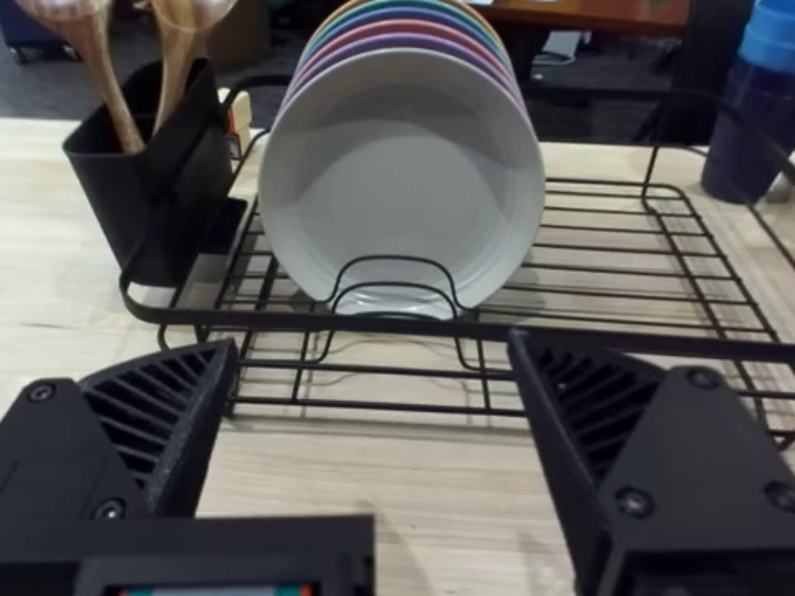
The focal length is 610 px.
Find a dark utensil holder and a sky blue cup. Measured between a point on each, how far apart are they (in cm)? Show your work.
Dark utensil holder: at (156, 189), depth ≈ 35.5 cm
Sky blue cup: at (790, 58), depth ≈ 45.7 cm
Difference in the image plane ≈ 45.9 cm
Depth difference = 45.7 - 35.5 = 10.2 cm
Straight-line distance = sqrt(difference in the image plane^2 + depth difference^2) = sqrt(45.9^2 + 10.2^2) = 47.0 cm
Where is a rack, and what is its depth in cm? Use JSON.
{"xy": [635, 283], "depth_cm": 45.2}
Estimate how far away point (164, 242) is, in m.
0.372
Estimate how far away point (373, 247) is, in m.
0.404
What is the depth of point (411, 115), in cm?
36.9
